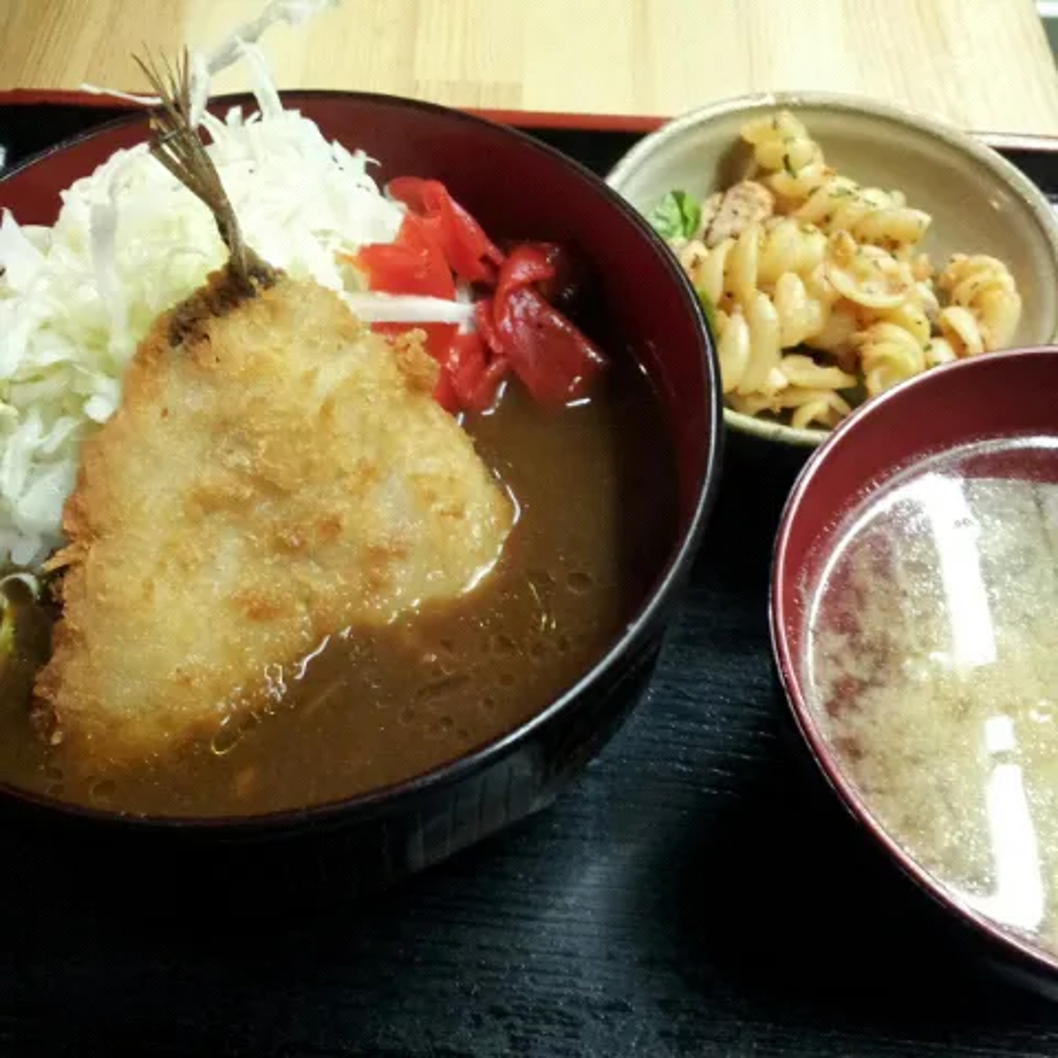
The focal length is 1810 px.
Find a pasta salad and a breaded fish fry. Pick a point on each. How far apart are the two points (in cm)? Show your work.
Pasta salad: at (827, 283), depth ~ 46.2 cm
Breaded fish fry: at (254, 512), depth ~ 38.3 cm
Difference across the image ~ 14.7 cm
Depth difference = 46.2 - 38.3 = 7.9 cm
Total distance = sqrt(difference across the image**2 + depth difference**2) = sqrt(14.7**2 + 7.9**2) = 16.7 cm
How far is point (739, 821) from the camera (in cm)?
39.4
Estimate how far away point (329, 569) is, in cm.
38.7
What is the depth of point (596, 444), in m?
0.423
